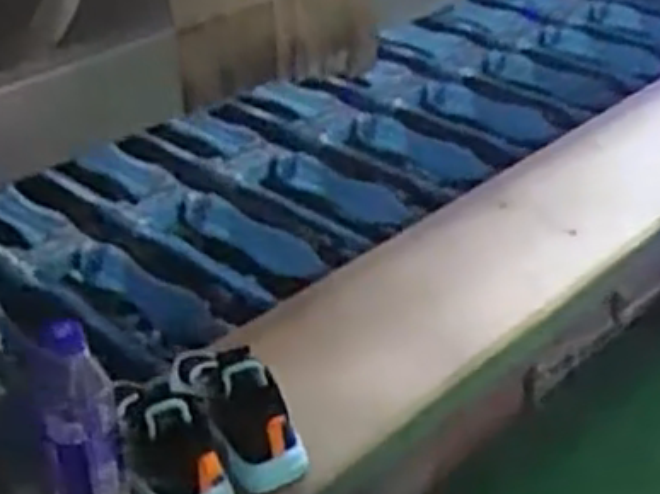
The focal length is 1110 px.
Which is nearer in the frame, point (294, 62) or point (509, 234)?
point (294, 62)

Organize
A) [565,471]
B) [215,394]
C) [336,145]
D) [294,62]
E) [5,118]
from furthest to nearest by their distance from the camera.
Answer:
1. [565,471]
2. [336,145]
3. [294,62]
4. [215,394]
5. [5,118]

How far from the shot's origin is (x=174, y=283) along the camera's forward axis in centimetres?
162.3

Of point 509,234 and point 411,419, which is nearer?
point 411,419

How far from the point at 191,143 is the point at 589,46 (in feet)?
2.73

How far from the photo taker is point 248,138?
1849 millimetres

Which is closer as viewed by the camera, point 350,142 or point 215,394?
point 215,394

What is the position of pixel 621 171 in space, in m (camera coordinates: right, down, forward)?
(0.445, -0.116, 1.686)

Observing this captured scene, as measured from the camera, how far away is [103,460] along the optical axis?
99.7 cm

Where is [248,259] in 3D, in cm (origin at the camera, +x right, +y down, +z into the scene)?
(-12.0, 1.8, 163.6)

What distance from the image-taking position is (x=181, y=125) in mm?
1843

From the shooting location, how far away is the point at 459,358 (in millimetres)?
1255

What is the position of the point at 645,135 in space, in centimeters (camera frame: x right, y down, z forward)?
(49.0, -17.4, 171.4)

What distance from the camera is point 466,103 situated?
1923 millimetres

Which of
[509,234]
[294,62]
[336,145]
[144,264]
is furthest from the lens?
[336,145]

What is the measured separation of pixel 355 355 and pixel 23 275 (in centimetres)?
53.2

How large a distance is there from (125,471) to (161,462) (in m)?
0.03

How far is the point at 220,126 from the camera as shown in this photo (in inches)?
72.97

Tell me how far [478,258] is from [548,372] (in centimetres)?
45.9

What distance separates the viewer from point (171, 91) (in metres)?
0.98

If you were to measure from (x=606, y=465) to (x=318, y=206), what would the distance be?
76.2 centimetres

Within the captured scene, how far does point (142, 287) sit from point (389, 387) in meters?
0.51

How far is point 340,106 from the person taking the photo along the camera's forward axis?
1.93 metres
